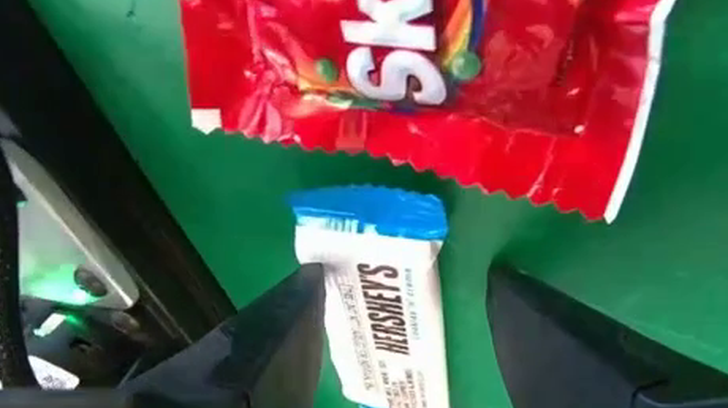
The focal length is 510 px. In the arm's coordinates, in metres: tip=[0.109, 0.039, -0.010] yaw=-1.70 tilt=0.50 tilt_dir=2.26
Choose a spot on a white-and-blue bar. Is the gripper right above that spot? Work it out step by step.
White-and-blue bar: pixel (383, 324)
Where the gripper would land: (416, 283)
Gap right in the picture ≈ -0.007 m
Gap up in the picture ≈ -0.017 m
Picture right, in the arm's axes = (cos(yaw), sin(yaw)) = (cos(-1.70), sin(-1.70)) = (-0.129, -0.992)
Picture up, in the arm's axes = (-sin(yaw), cos(yaw)) = (0.992, -0.129)
Move = gap right × picture right + gap up × picture up = -0.007 × (-0.129, -0.992) + (-0.017) × (0.992, -0.129) = (-0.016, 0.009) m
Goal = tip + move = (0.109, 0.039) + (-0.016, 0.009) = (0.093, 0.048) m
Length of the move = √((-0.016)² + 0.009²) = 0.018 m
Lined up (within 0.02 m)? 0.018 < 0.02, so yes
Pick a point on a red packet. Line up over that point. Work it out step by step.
Red packet: pixel (429, 38)
Where the gripper would land: (416, 283)
Gap right in the picture ≈ 0.001 m
Gap up in the picture ≈ 0.057 m
Picture right, in the arm's axes = (cos(yaw), sin(yaw)) = (cos(-1.70), sin(-1.70)) = (-0.129, -0.992)
Picture up, in the arm's axes = (-sin(yaw), cos(yaw)) = (0.992, -0.129)
Move = gap right × picture right + gap up × picture up = 0.001 × (-0.129, -0.992) + 0.057 × (0.992, -0.129) = (0.056, -0.008) m
Goal = tip + move = (0.109, 0.039) + (0.056, -0.008) = (0.165, 0.031) m
Length of the move = √(0.056² + (-0.008)²) = 0.057 m
Already lined up (within 0.02 m)? 0.057 ≥ 0.02, so no
